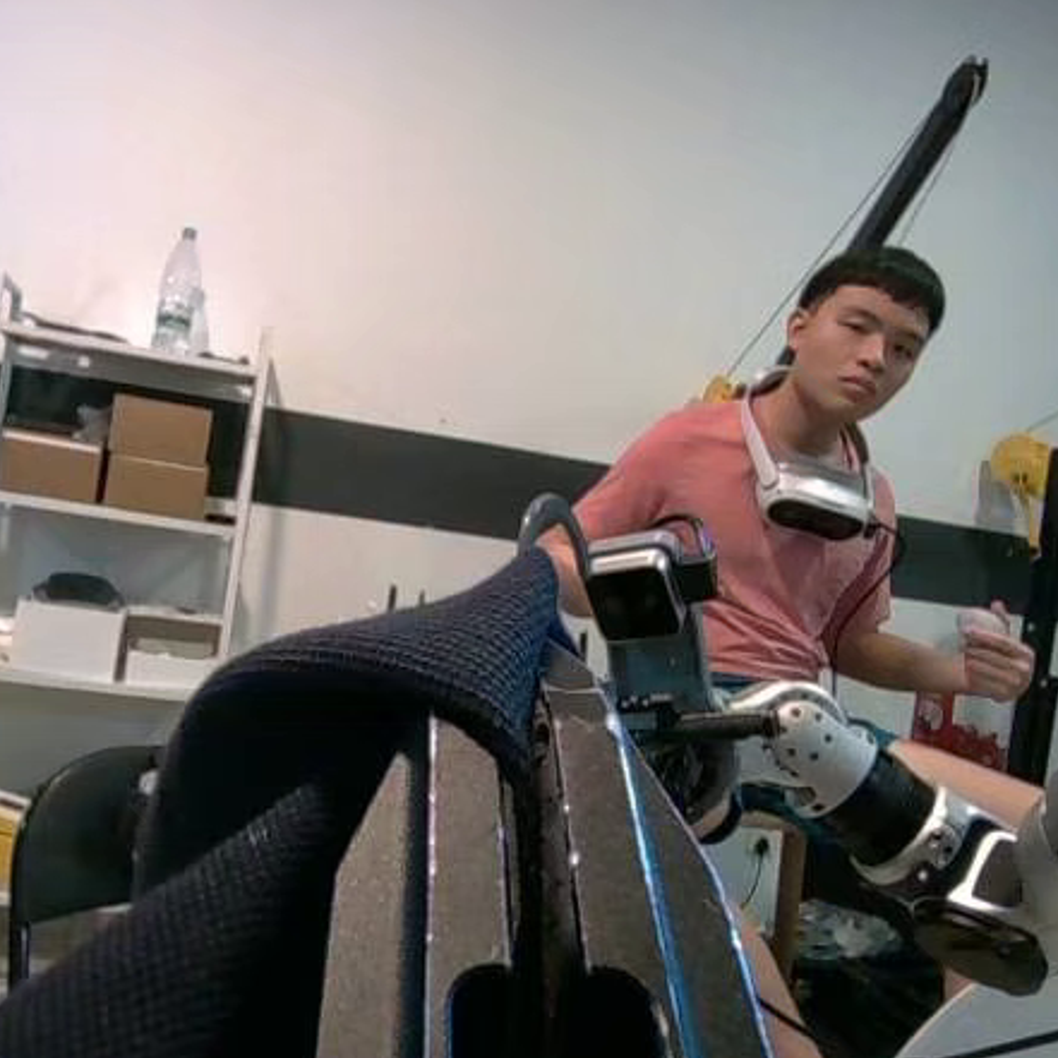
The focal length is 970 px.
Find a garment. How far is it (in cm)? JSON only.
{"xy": [790, 586], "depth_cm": 111.4}
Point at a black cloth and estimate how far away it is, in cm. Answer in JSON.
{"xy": [178, 1023], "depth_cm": 7.7}
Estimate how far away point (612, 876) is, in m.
0.07
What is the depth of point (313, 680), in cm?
9.6
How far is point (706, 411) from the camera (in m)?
1.15
